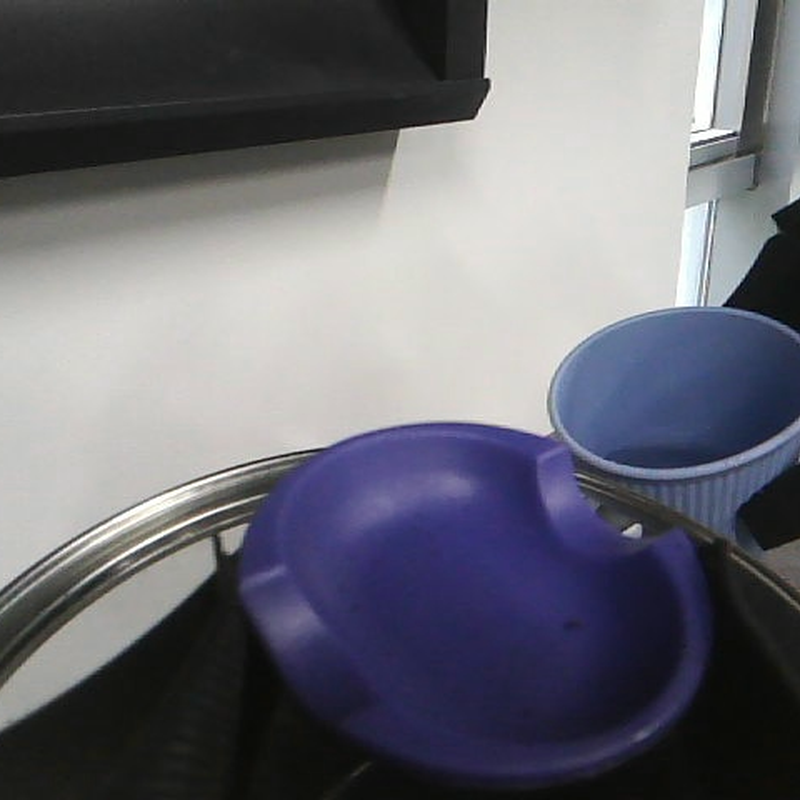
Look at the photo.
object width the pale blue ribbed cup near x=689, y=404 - 8.2 centimeters
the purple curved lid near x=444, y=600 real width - 5.4 centimeters
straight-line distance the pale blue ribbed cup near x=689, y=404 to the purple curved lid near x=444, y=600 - 21.5 centimeters
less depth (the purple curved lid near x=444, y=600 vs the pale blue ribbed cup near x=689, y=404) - The purple curved lid
